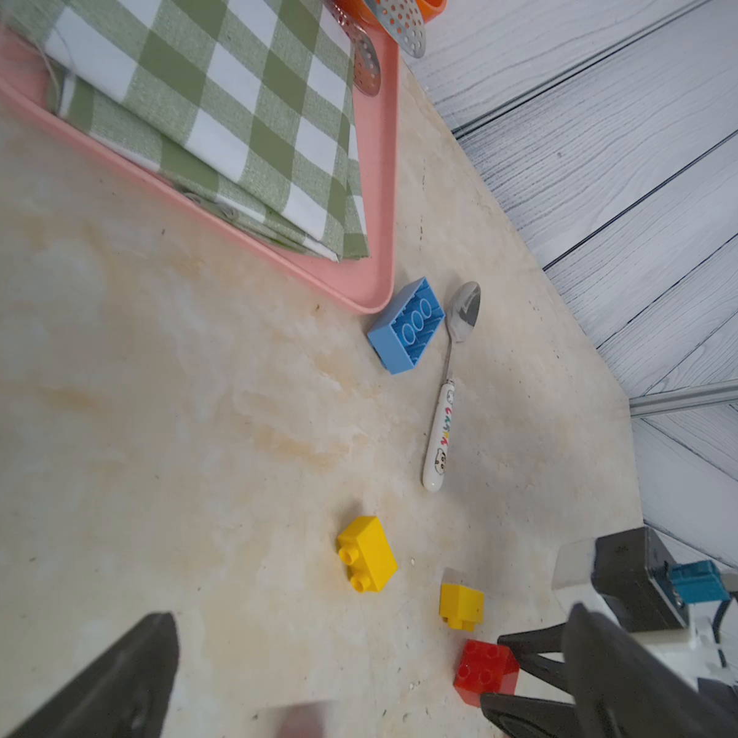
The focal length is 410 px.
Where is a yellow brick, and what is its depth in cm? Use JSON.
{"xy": [366, 551], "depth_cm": 21.8}
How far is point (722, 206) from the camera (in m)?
0.52
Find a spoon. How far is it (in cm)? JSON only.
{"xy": [465, 303], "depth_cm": 35.6}
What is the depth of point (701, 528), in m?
0.73
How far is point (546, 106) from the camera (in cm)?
44.2
